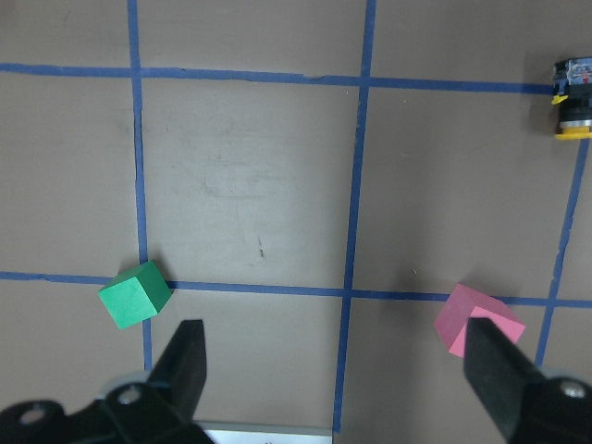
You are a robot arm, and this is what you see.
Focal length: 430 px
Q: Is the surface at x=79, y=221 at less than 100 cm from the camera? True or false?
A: true
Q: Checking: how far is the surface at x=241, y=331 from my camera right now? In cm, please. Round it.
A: 53 cm
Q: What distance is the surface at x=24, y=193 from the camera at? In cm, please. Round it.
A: 49 cm
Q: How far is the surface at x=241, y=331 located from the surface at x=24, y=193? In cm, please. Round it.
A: 29 cm
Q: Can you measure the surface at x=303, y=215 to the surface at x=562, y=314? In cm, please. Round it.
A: 33 cm
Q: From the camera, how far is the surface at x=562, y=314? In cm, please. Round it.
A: 51 cm
